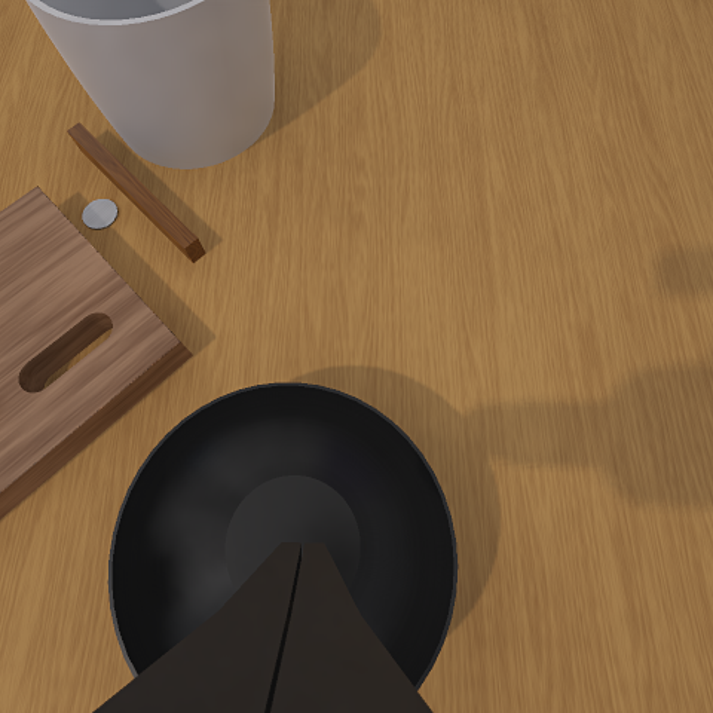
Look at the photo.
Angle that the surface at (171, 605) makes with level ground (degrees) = 47
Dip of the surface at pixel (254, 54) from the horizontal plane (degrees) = 87
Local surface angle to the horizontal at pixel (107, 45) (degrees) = 90
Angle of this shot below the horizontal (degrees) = 71
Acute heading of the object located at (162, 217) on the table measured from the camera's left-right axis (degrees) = 45
